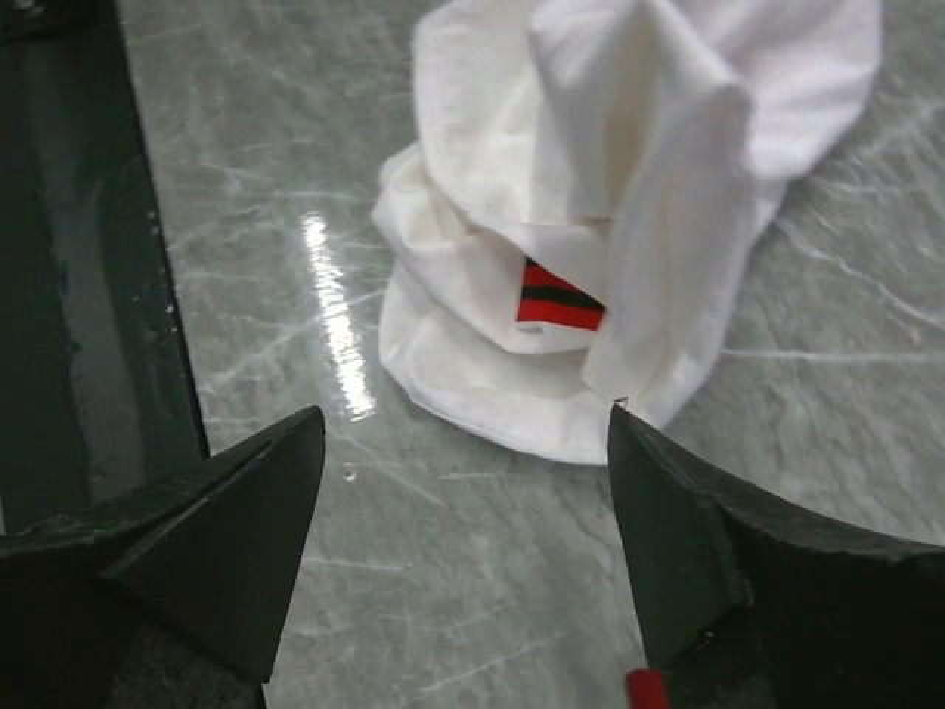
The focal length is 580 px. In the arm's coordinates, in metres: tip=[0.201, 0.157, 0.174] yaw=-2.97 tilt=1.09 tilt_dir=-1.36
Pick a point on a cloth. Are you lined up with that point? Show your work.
Cloth: pixel (601, 163)
Going straight down, the gripper lands at: (497, 453)
Offset right in the picture ≈ 0.041 m
Offset up in the picture ≈ 0.086 m
Picture right, in the arm's axes = (cos(yaw), sin(yaw)) = (cos(-2.97), sin(-2.97)) = (-0.985, -0.171)
Picture up, in the arm's axes = (-sin(yaw), cos(yaw)) = (0.171, -0.985)
Move = offset right * picture right + offset up * picture up = 0.041 * (-0.985, -0.171) + 0.086 * (0.171, -0.985) = (-0.026, -0.092) m
Target = tip + move = (0.201, 0.157) + (-0.026, -0.092) = (0.175, 0.065) m
Distance to move = sqrt((-0.026)^2 + (-0.092)^2) = 0.096 m
Lined up (within 0.02 m)? 0.096 >= 0.02, so no
